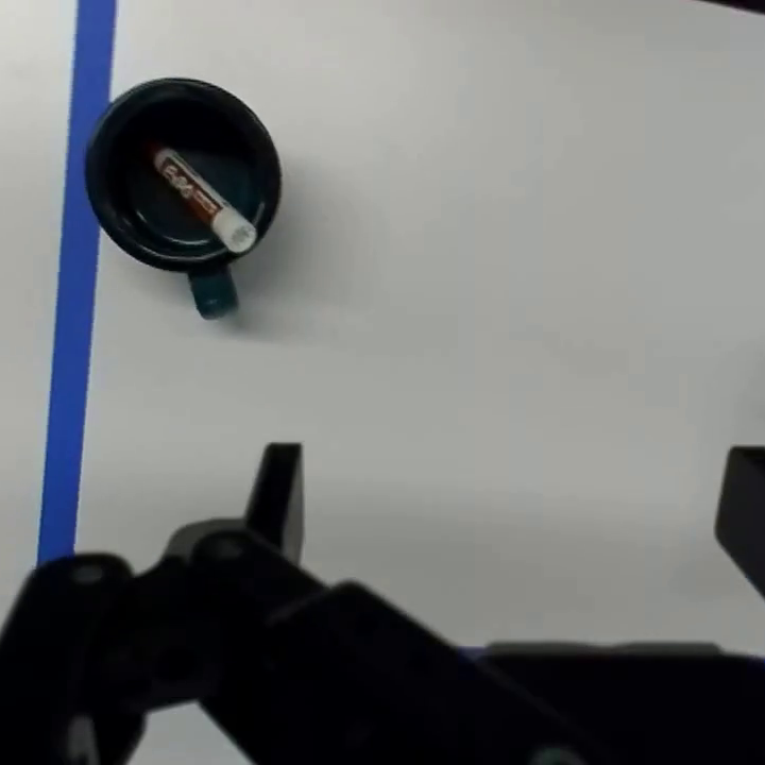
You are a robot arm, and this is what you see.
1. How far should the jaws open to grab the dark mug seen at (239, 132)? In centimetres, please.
10.5
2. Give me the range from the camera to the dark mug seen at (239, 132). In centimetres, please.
43.4
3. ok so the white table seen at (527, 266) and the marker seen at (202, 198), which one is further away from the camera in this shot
white table
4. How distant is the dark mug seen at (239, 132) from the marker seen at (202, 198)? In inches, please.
1.7
